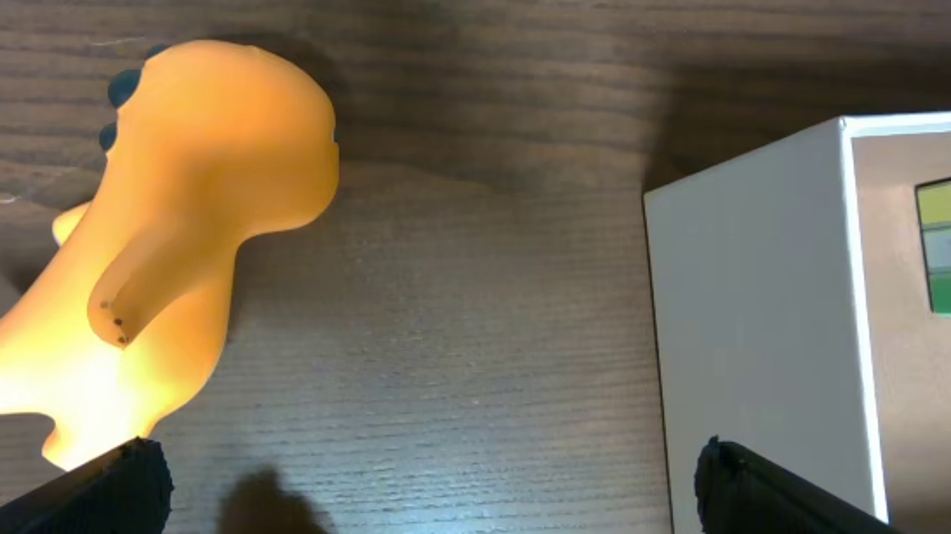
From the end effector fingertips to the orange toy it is 8.9 centimetres.
